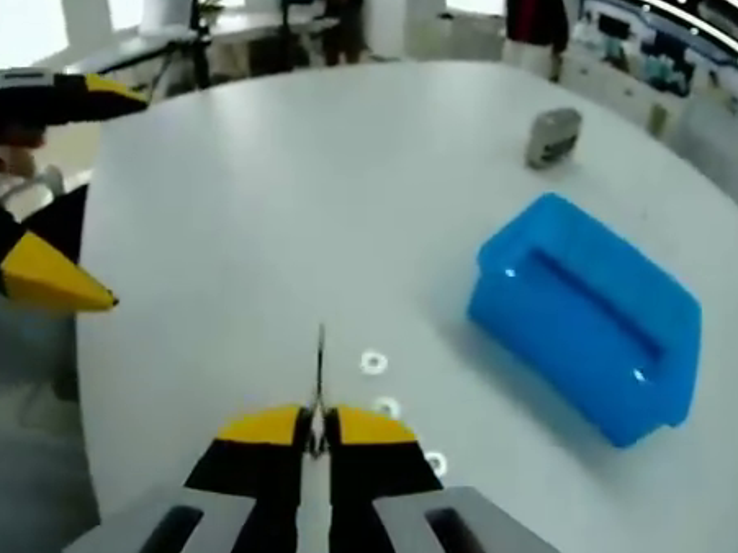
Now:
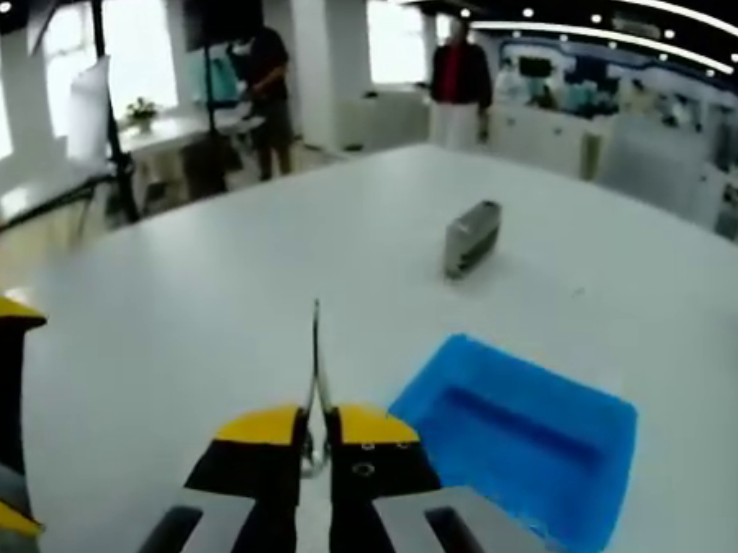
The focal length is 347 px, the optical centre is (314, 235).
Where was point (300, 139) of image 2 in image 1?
[369, 50]
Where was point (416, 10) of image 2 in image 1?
out of view
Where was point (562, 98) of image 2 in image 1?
[636, 67]
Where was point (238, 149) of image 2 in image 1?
[307, 48]
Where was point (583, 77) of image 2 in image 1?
[660, 52]
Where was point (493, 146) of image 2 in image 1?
[563, 90]
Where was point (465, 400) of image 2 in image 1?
[549, 265]
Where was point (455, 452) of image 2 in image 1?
[541, 311]
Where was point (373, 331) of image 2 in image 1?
[461, 191]
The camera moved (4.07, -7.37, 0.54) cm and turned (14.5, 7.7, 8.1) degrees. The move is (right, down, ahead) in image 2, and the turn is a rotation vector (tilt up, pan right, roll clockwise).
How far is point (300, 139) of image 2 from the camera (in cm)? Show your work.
Same point in image 1: (369, 50)
Lens distortion: too large to triangulate
Estimated depth ≈ 474.1 cm
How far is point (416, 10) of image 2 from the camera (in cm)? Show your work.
Same point in image 1: out of view, so can't triangulate
Estimated depth ≈ 484.7 cm
